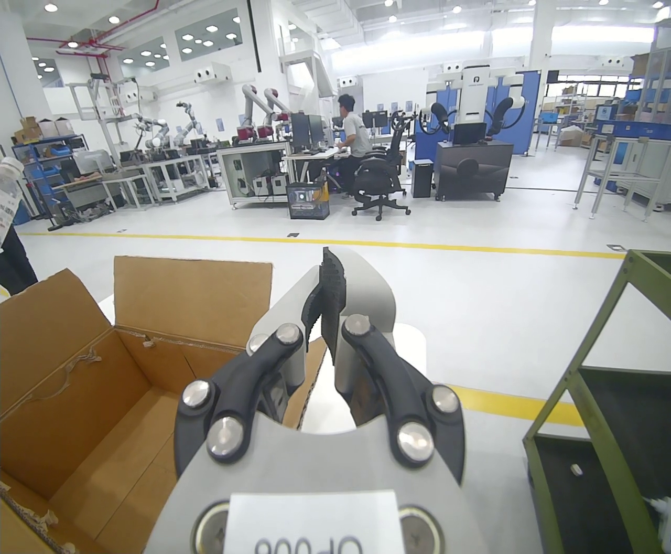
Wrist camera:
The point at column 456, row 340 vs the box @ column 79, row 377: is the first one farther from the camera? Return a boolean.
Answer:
true
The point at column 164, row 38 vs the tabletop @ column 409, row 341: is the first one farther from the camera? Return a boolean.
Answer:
true
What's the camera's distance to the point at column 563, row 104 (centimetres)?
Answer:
508.9 centimetres
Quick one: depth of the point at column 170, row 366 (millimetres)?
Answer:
407 millimetres
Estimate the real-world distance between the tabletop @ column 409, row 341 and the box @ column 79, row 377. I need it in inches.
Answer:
22.8 inches
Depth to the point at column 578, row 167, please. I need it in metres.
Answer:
3.979 metres
